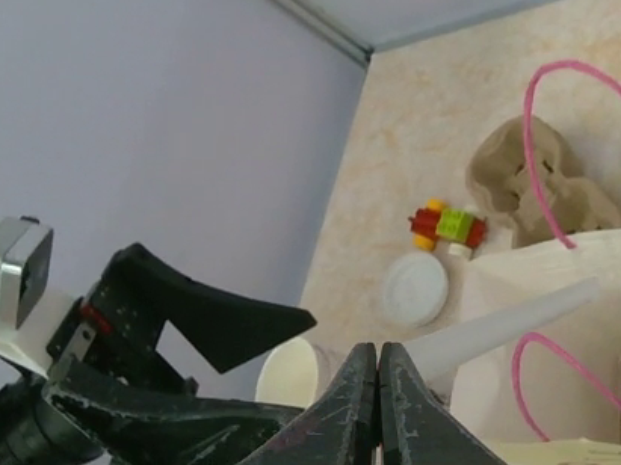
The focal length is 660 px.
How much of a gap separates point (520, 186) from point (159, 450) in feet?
1.610

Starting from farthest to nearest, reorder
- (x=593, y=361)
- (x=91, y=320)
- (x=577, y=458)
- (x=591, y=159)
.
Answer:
(x=591, y=159) > (x=593, y=361) > (x=91, y=320) > (x=577, y=458)

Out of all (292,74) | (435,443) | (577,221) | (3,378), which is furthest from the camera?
(292,74)

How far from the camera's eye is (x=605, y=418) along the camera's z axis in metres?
0.457

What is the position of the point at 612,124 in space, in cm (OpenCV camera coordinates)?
(32.1, -11.5, 66.3)

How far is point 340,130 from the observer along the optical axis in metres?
1.102

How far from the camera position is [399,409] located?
9.8cm

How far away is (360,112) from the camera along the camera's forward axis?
3.402 ft

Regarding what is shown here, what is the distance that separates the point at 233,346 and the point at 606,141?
0.463m

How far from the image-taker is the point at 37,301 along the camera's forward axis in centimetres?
34.5

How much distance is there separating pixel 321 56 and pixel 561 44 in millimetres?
428

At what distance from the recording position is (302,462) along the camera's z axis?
0.079m

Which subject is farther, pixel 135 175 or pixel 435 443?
pixel 135 175

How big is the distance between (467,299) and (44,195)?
2.015 feet

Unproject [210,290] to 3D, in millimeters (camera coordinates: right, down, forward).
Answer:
(-60, 36, 413)

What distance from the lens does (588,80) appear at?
0.708 metres

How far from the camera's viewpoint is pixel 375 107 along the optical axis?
3.306 ft

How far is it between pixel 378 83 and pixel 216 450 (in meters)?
0.791

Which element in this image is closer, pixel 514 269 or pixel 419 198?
pixel 514 269

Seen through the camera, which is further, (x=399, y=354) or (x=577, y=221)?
(x=577, y=221)

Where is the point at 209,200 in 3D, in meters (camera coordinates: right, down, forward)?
(-0.140, -0.045, 0.963)

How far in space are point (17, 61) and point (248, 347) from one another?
1.869ft

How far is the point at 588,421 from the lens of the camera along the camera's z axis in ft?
1.447
